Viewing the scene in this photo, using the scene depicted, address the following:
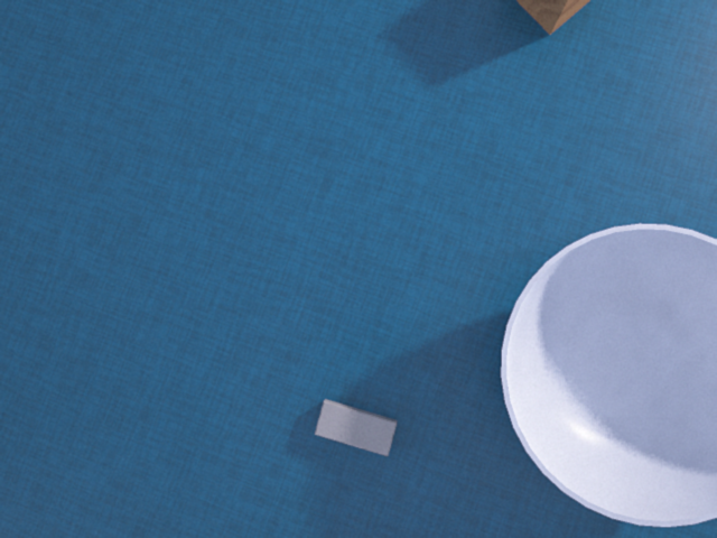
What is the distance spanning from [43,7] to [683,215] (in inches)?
19.33

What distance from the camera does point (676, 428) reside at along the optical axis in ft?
1.211

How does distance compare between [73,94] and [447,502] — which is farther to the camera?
[73,94]

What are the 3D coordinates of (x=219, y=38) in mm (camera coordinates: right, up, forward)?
(-103, 170, 429)

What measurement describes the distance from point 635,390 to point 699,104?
20.1cm

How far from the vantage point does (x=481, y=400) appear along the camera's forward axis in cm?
39.0

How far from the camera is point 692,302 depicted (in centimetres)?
36.9

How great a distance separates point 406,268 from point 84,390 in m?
0.242

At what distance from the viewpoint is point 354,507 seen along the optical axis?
0.389 meters

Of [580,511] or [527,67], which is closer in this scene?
[580,511]

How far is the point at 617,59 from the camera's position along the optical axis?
0.408 metres

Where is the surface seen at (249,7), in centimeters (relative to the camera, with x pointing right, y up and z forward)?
(-8.1, 19.4, 43.0)

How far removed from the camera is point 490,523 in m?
0.382

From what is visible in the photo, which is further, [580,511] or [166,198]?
[166,198]

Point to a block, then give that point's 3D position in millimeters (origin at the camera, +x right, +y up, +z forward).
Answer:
[355, 427], at (-2, -105, 383)

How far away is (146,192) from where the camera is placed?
1.381ft

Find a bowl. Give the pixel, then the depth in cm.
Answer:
(622,373), 38.2 cm

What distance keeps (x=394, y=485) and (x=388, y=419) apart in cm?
4.6

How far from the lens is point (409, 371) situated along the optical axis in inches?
15.56
